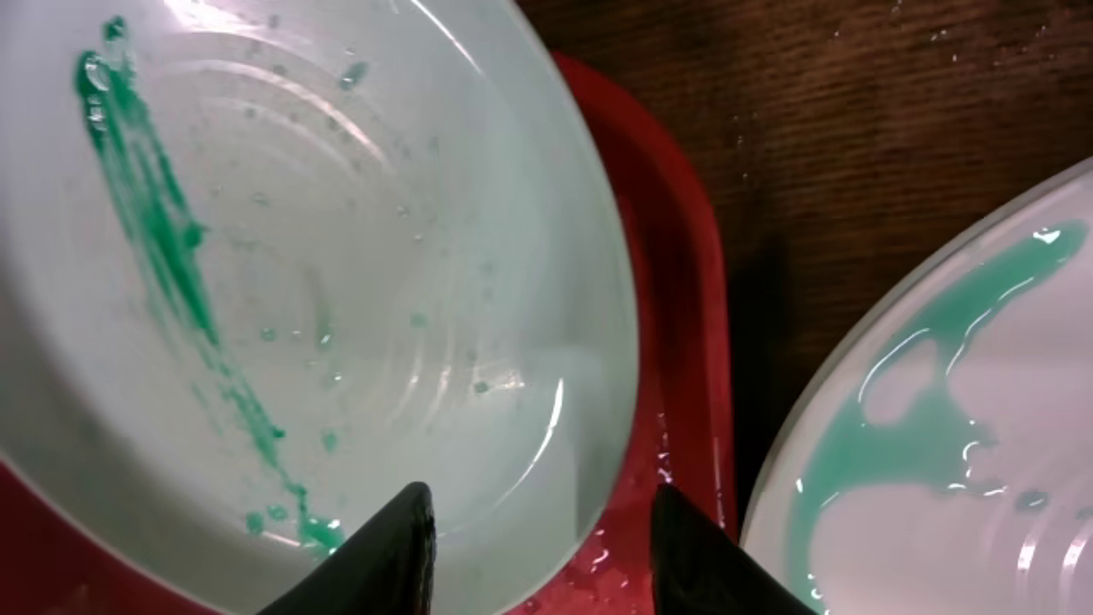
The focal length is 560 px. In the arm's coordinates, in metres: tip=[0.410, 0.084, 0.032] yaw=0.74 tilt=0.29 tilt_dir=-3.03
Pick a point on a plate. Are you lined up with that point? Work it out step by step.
Plate: pixel (919, 515)
Where the gripper would land: (565, 448)
Offset right in the image ≈ 0.071 m
Offset up in the image ≈ -0.010 m
Image right, in the arm's axes = (cos(yaw), sin(yaw)) = (cos(0.74), sin(0.74)) = (0.738, 0.674)
Image up, in the arm's axes = (-sin(yaw), cos(yaw)) = (-0.674, 0.738)
Move = offset right * image right + offset up * image up = 0.071 * (0.738, 0.674) + (-0.010) * (-0.674, 0.738) = (0.059, 0.040) m
Goal = tip + move = (0.410, 0.084) + (0.059, 0.040) = (0.469, 0.124) m
Length of the move = sqrt(0.059^2 + 0.040^2) = 0.071 m
Lined up (within 0.02 m)? 0.071 >= 0.02, so no
